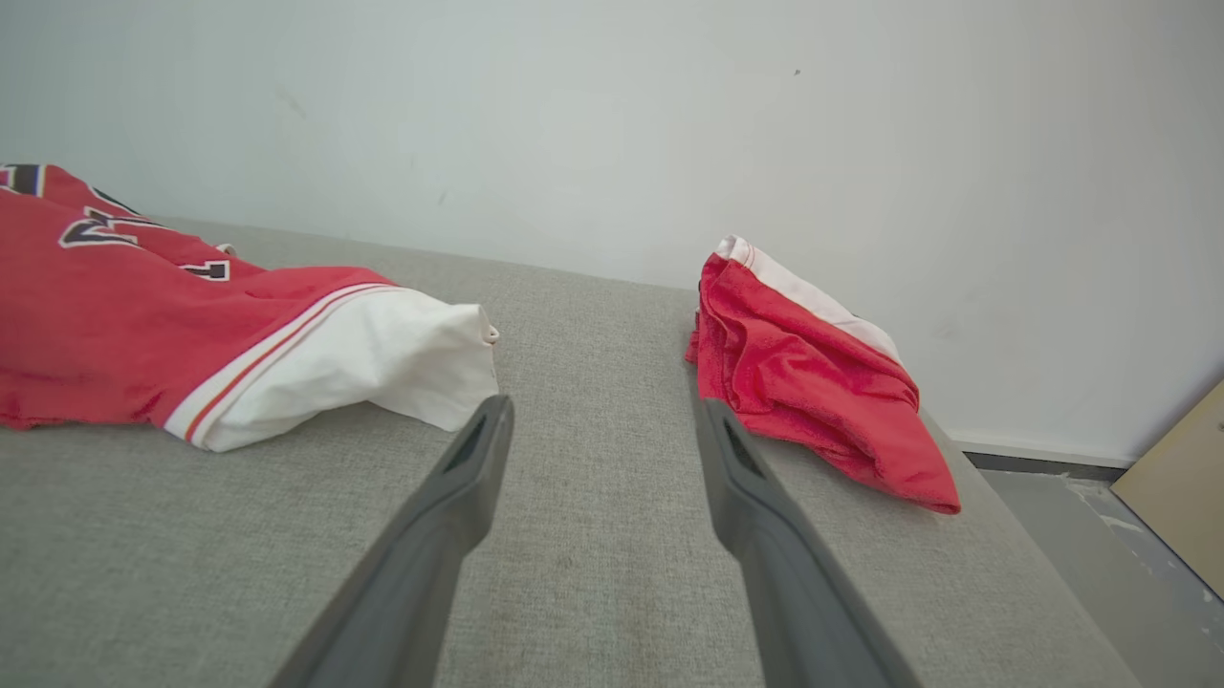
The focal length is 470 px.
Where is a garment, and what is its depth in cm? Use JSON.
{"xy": [797, 361], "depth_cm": 27.3}
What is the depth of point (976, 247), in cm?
62.6
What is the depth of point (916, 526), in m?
0.25
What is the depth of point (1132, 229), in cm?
61.3
